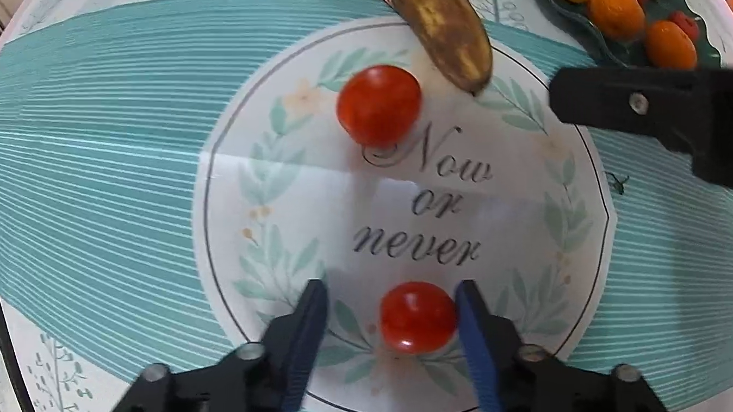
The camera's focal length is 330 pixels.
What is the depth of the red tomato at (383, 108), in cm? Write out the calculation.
Real size ≈ 3.2 cm
Edge pixels: (352, 77), (407, 132)
Size in pixels = √((407 - 352)² + (132 - 77)²) = 78 px
Depth = focal length · real size / size in pixels = 330 · 3.2 / 78 = 13.5 cm
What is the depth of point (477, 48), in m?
0.133
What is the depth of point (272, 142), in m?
0.143
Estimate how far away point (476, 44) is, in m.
0.133
